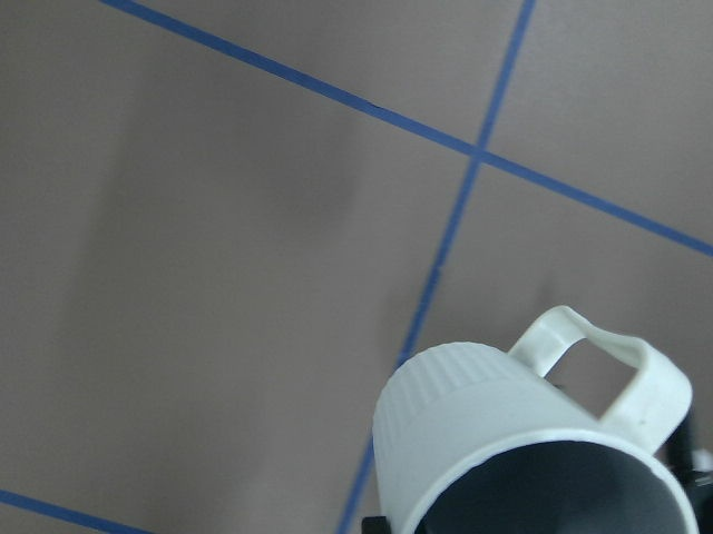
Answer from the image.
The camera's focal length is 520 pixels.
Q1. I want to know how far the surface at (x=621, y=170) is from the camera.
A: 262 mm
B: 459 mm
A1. B

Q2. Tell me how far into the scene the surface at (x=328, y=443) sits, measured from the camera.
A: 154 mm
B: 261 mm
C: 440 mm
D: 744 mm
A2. C

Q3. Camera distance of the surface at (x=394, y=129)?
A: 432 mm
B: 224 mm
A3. A

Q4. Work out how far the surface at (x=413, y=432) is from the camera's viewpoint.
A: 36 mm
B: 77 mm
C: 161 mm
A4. C

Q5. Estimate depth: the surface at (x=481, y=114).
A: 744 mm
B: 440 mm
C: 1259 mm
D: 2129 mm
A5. B

